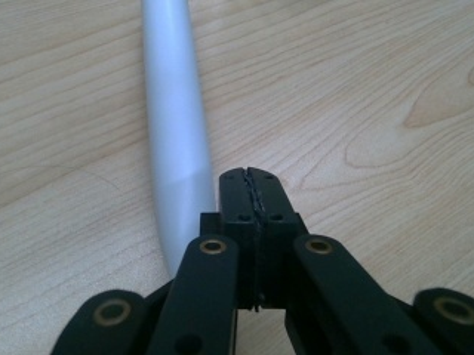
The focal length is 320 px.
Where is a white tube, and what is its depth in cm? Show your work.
Location: (175, 126)
Edge pixels: (150, 138), (206, 132)
Apparent size = √((206 − 150)² + (138 − 132)²) = 56 px
True size ≈ 2.4 cm
Depth = focal length × true size ÷ apparent size = 320 × 2.4 ÷ 56 = 13.7 cm
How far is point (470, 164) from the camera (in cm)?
15.8
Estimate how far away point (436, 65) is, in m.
0.185
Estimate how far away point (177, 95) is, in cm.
14.0
